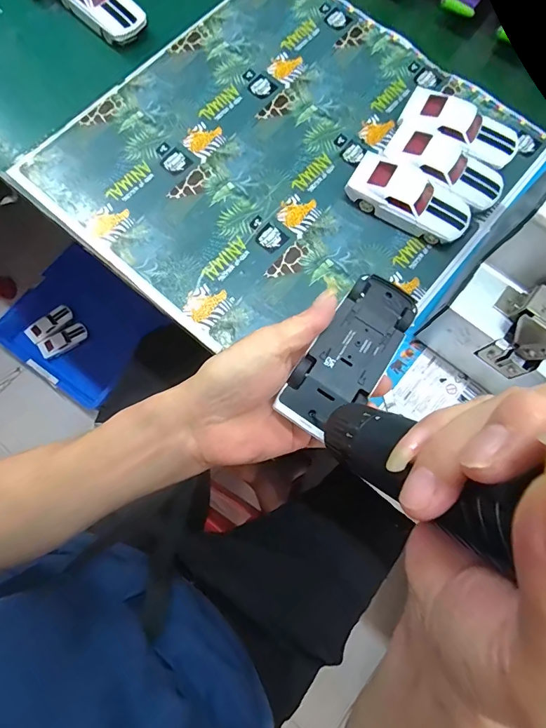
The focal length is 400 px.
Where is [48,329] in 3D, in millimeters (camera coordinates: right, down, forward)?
(-645, -100, 1134)

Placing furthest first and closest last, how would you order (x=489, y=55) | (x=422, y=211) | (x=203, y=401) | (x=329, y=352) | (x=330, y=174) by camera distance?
(x=489, y=55), (x=330, y=174), (x=422, y=211), (x=329, y=352), (x=203, y=401)

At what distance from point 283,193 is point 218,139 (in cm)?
10.3

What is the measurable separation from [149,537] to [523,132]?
0.647 metres

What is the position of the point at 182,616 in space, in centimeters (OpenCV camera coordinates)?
(-9.2, 25.4, 39.8)

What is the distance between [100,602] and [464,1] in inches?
30.92

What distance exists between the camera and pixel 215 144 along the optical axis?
0.451 m

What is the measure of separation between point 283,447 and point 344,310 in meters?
0.105

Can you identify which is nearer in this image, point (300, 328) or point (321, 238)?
point (300, 328)

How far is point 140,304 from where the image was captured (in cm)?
115.6

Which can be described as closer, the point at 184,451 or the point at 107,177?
the point at 184,451

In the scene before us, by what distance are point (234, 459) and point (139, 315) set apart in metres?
0.996

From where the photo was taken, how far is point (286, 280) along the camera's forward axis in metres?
0.414

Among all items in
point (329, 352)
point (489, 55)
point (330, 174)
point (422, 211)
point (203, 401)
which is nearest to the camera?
point (203, 401)

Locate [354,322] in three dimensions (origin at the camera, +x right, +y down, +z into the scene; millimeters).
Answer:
(57, -29, 278)

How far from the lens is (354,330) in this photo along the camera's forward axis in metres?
0.275

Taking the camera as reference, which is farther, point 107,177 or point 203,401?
point 107,177

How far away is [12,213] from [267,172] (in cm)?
116.0

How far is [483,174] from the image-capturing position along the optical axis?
0.424m

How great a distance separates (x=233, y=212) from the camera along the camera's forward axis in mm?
429

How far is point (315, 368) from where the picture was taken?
10.32 inches

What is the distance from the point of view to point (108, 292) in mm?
1146

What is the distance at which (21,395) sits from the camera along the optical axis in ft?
3.755
